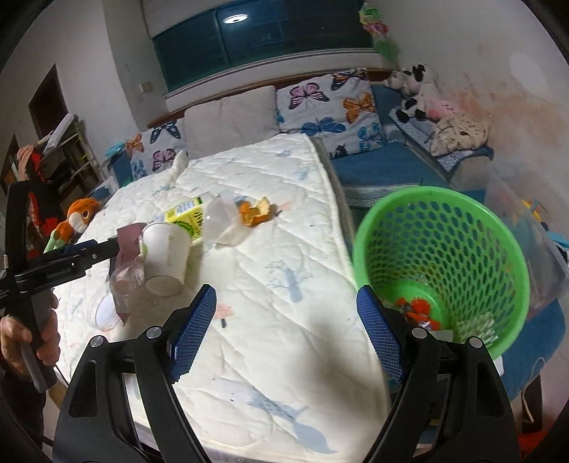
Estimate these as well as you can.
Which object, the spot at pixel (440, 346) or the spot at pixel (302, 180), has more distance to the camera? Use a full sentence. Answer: Comparing the spot at pixel (440, 346) with the spot at pixel (302, 180), the object at greater depth is the spot at pixel (302, 180).
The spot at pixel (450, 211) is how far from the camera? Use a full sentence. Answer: As far as I can tell, the spot at pixel (450, 211) is 11.4 inches from the camera.
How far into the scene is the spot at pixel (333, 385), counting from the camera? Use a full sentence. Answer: Relative to the camera, the spot at pixel (333, 385) sits at a depth of 5.9 inches.
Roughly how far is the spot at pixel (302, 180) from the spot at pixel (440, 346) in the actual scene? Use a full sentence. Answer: The distance of the spot at pixel (302, 180) from the spot at pixel (440, 346) is about 14.2 inches.
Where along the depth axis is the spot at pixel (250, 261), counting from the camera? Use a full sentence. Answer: Looking through the camera, the spot at pixel (250, 261) is about 10.9 inches away.
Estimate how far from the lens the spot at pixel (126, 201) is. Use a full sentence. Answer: The distance from the camera to the spot at pixel (126, 201) is 22.0 inches.
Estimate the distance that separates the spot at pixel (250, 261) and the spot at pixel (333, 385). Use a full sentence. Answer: The 3D distance between the spot at pixel (250, 261) and the spot at pixel (333, 385) comes to 7.0 inches.
